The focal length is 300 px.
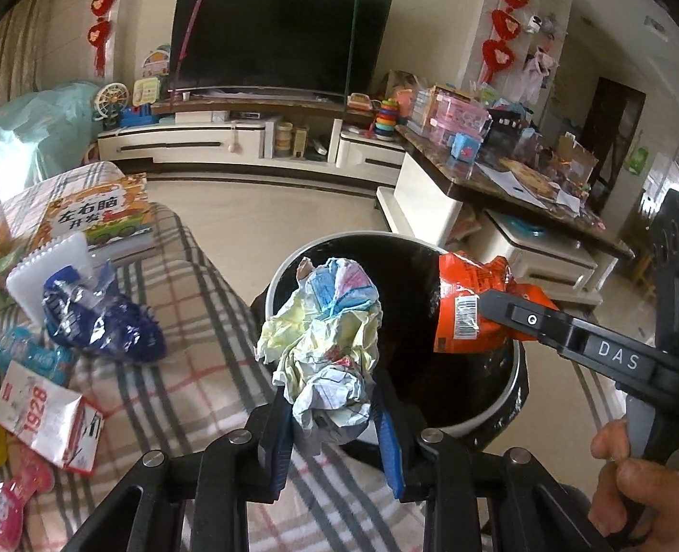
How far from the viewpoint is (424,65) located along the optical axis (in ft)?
4.818

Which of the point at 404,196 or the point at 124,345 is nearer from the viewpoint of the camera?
the point at 124,345

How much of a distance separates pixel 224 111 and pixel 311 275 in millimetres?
1664

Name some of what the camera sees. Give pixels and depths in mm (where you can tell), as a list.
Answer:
- orange wrapper [463,303]: 168 mm
- cluttered marble table [523,179]: 930 mm
- pink packet [15,505]
- round bin [504,399]: 160 mm
- blue wrapper [101,313]: 128 mm
- picture book [106,217]: 248 mm

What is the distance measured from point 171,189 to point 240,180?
398mm

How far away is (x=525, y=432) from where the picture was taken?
674mm

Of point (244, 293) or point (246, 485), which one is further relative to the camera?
point (244, 293)

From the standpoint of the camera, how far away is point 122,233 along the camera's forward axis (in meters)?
0.231

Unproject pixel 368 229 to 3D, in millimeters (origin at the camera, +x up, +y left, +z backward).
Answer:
(214, -132, -1344)

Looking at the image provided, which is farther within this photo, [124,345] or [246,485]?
[124,345]

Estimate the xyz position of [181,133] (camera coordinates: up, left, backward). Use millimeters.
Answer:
(824, 866, -1347)

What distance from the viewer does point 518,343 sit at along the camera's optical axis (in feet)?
0.648

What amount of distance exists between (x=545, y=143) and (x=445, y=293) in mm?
1666

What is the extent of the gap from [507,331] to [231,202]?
142.4 centimetres

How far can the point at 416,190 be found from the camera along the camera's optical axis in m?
1.128

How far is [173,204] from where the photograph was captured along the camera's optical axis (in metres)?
1.287

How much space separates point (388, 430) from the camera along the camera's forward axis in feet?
0.261

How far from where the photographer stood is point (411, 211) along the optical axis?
1.172m
